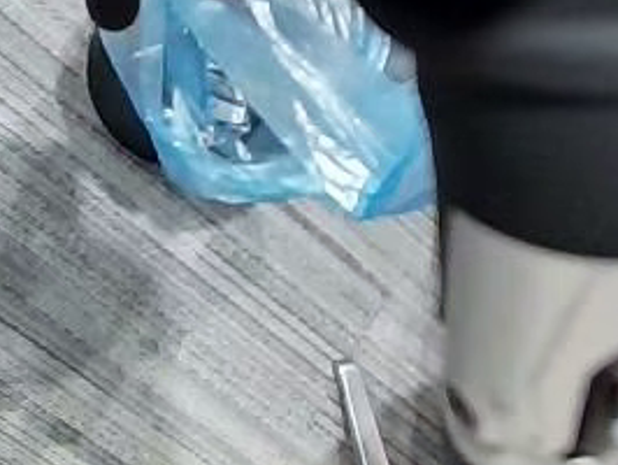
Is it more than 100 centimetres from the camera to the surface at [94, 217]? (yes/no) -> no
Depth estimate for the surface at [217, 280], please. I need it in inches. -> about 25.4 inches
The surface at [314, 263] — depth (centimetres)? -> about 69.4 centimetres
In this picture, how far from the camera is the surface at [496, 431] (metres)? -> about 0.080 metres
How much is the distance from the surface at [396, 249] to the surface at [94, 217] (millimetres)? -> about 308 millimetres
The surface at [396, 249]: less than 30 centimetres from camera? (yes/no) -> no
